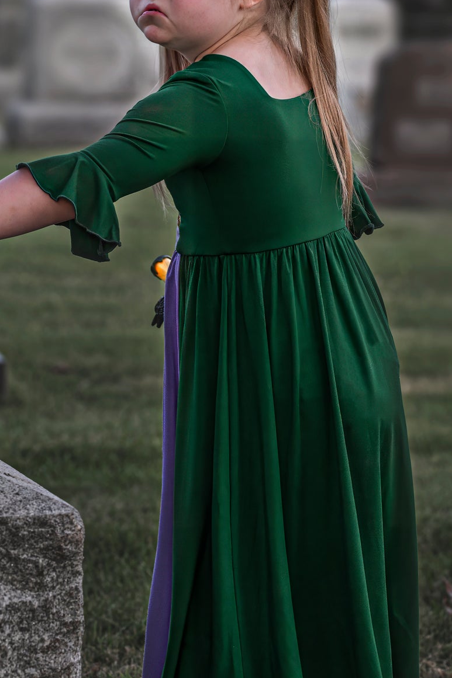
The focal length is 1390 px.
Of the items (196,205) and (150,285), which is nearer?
(196,205)

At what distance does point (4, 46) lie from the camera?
815 inches

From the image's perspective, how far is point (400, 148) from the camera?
40.4ft

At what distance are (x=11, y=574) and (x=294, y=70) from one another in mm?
862

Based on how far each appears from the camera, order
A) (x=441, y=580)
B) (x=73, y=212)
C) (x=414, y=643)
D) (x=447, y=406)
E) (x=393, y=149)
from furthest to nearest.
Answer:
1. (x=393, y=149)
2. (x=447, y=406)
3. (x=441, y=580)
4. (x=414, y=643)
5. (x=73, y=212)

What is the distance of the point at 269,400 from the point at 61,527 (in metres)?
0.37

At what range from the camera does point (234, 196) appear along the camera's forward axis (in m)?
2.01

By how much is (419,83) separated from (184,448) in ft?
35.0

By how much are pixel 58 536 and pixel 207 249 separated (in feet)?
1.64

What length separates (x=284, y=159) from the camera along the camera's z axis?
6.61 feet

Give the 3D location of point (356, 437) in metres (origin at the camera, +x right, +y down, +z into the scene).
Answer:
(0.19, 0.15, 2.06)

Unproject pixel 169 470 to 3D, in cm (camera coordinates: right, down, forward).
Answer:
(-9, 20, 212)

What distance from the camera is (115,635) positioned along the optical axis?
2883 mm

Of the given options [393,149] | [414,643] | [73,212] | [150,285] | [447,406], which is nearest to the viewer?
[73,212]

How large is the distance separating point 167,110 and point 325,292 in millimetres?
375

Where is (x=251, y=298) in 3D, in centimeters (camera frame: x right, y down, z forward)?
(4, -6, 203)

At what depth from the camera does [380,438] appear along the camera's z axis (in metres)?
2.10

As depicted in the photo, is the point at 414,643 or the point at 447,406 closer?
the point at 414,643

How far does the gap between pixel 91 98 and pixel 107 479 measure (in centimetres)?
1049

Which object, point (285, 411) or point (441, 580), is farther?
point (441, 580)

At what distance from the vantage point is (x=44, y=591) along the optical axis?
1823 millimetres

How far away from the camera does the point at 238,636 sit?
6.65 ft

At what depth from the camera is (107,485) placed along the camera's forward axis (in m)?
3.91
